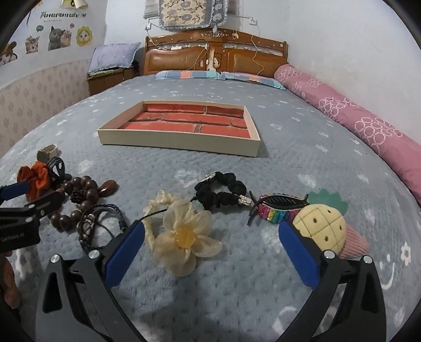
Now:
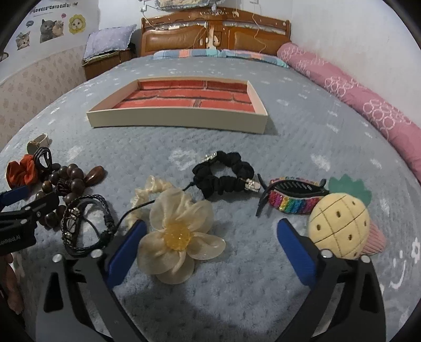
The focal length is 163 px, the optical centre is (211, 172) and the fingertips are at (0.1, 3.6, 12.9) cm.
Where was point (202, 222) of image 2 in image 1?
[204, 228]
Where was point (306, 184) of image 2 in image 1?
[290, 199]
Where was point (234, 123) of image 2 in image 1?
[230, 148]
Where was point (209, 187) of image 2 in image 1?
[208, 201]
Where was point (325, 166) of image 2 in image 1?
[310, 183]
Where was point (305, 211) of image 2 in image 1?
[289, 220]
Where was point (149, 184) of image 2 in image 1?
[159, 196]
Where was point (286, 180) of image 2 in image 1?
[274, 195]
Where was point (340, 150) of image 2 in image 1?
[327, 168]
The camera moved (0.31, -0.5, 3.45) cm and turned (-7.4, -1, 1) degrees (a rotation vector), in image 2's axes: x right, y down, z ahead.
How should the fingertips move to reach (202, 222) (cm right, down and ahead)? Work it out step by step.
Match in image 1: (204, 228)
Lens distortion: small
Corrected for the turn = (204, 228) rotated by (7.4, 1, -1) degrees = (208, 205)
Shift in y = 205 − 222 = -17 px
Pixels from centre = 205 − 172 = 33 px
Depth = (focal length × move down − pixels from centre × move ahead) / shift = (163 × (-0.5) − 33 × 3.45) / (-17) = (-81.5 − 113.85) / (-17) = -195.35 / (-17) = 11.5 cm
Right of the camera = (x − centre x) × depth / focal length = (202 − 211) × 11.5 / 163 = -0.6 cm
Down from the camera = (y − centre y) × depth / focal length = (222 − 172) × 11.5 / 163 = 3.5 cm
From the fingertips = (right, down, depth) − fingertips = (-0.6, 3.5, 11.5) − (0.1, 3.6, 12.9) = (-0.7, -0.1, -1.4) cm
Between the fingers? yes
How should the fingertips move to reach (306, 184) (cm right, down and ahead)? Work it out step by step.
Match in image 1: (290, 199)
Lens distortion: too large to triangulate
Depth ≈ 14.7 cm
Right of the camera ≈ 9.8 cm
Down from the camera ≈ 1.2 cm
From the fingertips = (right, down, depth) − fingertips = (9.8, 1.2, 14.7) − (0.1, 3.6, 12.9) = (9.7, -2.4, 1.8) cm
Between the fingers? no
